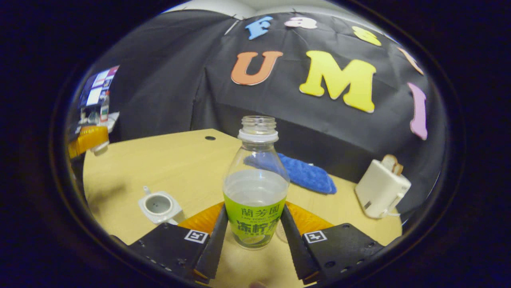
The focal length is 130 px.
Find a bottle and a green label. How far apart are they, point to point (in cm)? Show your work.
Bottle: at (256, 180), depth ≈ 9.5 cm
Green label: at (254, 220), depth ≈ 10.1 cm
Offset across the image ≈ 4.3 cm
Depth offset = 10.1 - 9.5 = 0.6 cm
Total distance = √(offset across the image² + depth offset²) = √(4.3² + 0.6²) = 4.3 cm
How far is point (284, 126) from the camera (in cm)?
57.1
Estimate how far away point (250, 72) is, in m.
0.57
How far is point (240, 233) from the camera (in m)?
0.12
